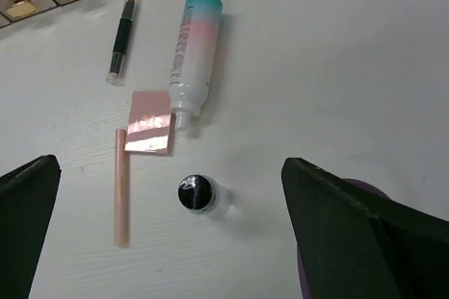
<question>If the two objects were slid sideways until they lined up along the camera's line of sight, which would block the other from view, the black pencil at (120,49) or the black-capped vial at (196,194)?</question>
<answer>the black-capped vial</answer>
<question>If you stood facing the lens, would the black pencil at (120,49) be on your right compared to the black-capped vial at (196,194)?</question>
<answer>yes</answer>
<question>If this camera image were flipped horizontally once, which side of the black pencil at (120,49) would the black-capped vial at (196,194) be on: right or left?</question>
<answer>left</answer>
